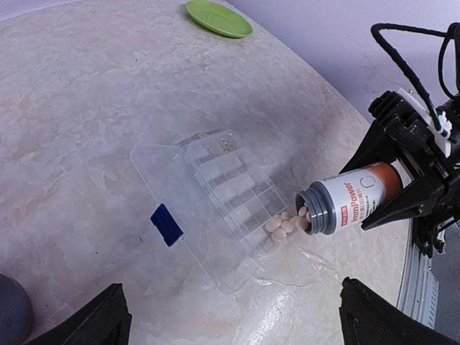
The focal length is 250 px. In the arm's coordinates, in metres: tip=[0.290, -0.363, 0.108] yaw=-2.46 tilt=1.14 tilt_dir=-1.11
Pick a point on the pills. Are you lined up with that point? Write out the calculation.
Pills: at (284, 225)
Spot straight below the gripper: (176, 314)
Offset right in the picture ≈ 0.105 m
Offset up in the picture ≈ 0.093 m
Picture right, in the arm's axes = (cos(yaw), sin(yaw)) = (cos(-2.46), sin(-2.46)) = (-0.777, -0.630)
Picture up, in the arm's axes = (-sin(yaw), cos(yaw)) = (0.630, -0.777)
Move = offset right × picture right + offset up × picture up = 0.105 × (-0.777, -0.630) + 0.093 × (0.630, -0.777) = (-0.023, -0.138) m
Goal = tip + move = (0.290, -0.363) + (-0.023, -0.138) = (0.267, -0.501) m
Distance to move = √((-0.023)² + (-0.138)²) = 0.140 m
Lined up (within 0.02 m)? 0.140 ≥ 0.02, so no
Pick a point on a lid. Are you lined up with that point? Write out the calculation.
Lid: at (180, 208)
Spot straight below the gripper: (176, 314)
Offset right in the picture ≈ -0.004 m
Offset up in the picture ≈ 0.090 m
Picture right, in the arm's axes = (cos(yaw), sin(yaw)) = (cos(-2.46), sin(-2.46)) = (-0.777, -0.630)
Picture up, in the arm's axes = (-sin(yaw), cos(yaw)) = (0.630, -0.777)
Move = offset right × picture right + offset up × picture up = -0.004 × (-0.777, -0.630) + 0.090 × (0.630, -0.777) = (0.060, -0.067) m
Goal = tip + move = (0.290, -0.363) + (0.060, -0.067) = (0.350, -0.430) m
Distance to move = √(0.060² + (-0.067)²) = 0.090 m
Lined up (within 0.02 m)? 0.090 ≥ 0.02, so no
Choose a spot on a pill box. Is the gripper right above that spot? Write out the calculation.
Pill box: at (230, 194)
Spot straight below the gripper: (176, 314)
Offset right in the picture ≈ 0.045 m
Offset up in the picture ≈ 0.117 m
Picture right, in the arm's axes = (cos(yaw), sin(yaw)) = (cos(-2.46), sin(-2.46)) = (-0.777, -0.630)
Picture up, in the arm's axes = (-sin(yaw), cos(yaw)) = (0.630, -0.777)
Move = offset right × picture right + offset up × picture up = 0.045 × (-0.777, -0.630) + 0.117 × (0.630, -0.777) = (0.039, -0.119) m
Goal = tip + move = (0.290, -0.363) + (0.039, -0.119) = (0.329, -0.482) m
Distance to move = √(0.039² + (-0.119)²) = 0.125 m
Lined up (within 0.02 m)? 0.125 ≥ 0.02, so no
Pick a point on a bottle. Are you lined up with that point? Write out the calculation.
Bottle: at (348, 205)
Spot straight below the gripper: (176, 314)
Offset right in the picture ≈ 0.121 m
Offset up in the picture ≈ 0.081 m
Picture right, in the arm's axes = (cos(yaw), sin(yaw)) = (cos(-2.46), sin(-2.46)) = (-0.777, -0.630)
Picture up, in the arm's axes = (-sin(yaw), cos(yaw)) = (0.630, -0.777)
Move = offset right × picture right + offset up × picture up = 0.121 × (-0.777, -0.630) + 0.081 × (0.630, -0.777) = (-0.043, -0.139) m
Goal = tip + move = (0.290, -0.363) + (-0.043, -0.139) = (0.247, -0.502) m
Distance to move = √((-0.043)² + (-0.139)²) = 0.145 m
Lined up (within 0.02 m)? 0.145 ≥ 0.02, so no
